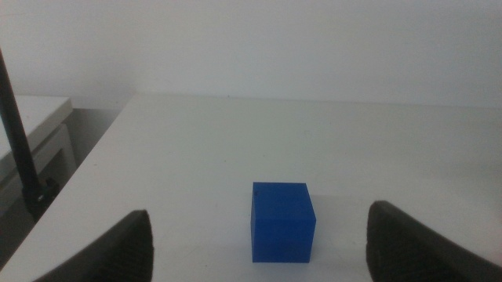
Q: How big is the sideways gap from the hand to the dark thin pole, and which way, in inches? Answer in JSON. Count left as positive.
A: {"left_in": 11.2}
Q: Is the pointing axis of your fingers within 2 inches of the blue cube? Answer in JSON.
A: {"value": false}
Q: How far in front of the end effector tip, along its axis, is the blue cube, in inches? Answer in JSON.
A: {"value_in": 5.7}
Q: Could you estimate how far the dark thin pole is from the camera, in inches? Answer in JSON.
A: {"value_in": 16.4}
